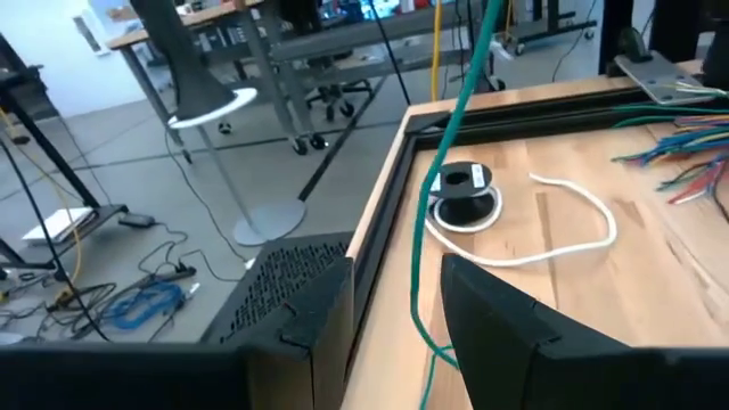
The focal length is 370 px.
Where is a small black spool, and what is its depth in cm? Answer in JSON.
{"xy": [461, 183], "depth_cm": 35.9}
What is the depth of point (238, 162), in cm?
274.1
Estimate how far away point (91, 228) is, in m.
2.14
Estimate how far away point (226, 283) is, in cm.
159.8
